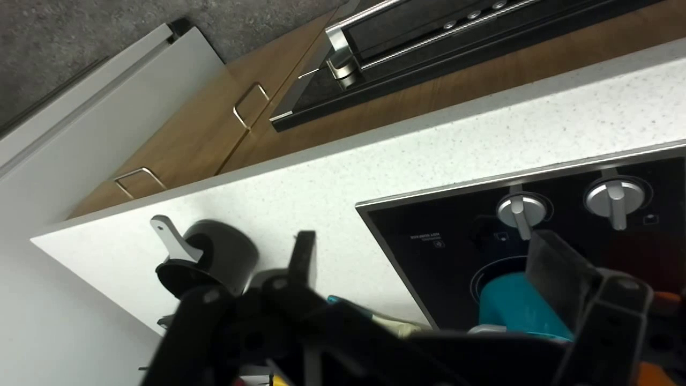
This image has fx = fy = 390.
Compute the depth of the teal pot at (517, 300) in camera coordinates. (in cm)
40.9
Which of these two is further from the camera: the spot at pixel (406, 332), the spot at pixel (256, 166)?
spot at pixel (406, 332)
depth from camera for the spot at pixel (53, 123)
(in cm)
85.4
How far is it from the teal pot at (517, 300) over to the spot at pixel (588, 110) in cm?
20.5
